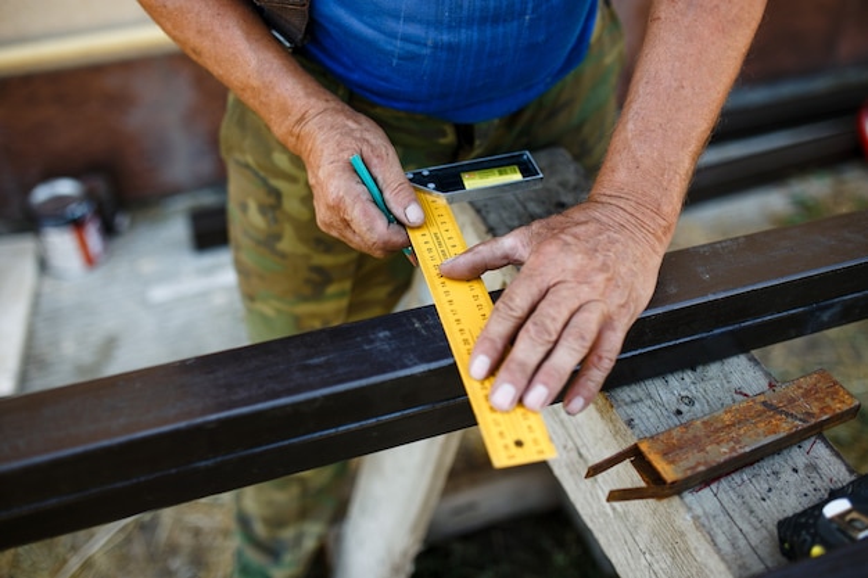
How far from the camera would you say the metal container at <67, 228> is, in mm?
1658 millimetres, roughly.
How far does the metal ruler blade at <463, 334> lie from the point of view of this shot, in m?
0.775 metres from the camera.
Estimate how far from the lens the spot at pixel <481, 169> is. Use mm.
Maybe 909 millimetres.
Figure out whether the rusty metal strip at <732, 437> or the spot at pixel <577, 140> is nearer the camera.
It's the rusty metal strip at <732, 437>.
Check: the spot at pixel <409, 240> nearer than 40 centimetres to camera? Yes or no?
no
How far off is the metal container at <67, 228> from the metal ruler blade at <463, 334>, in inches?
My estimate is 40.7 inches.
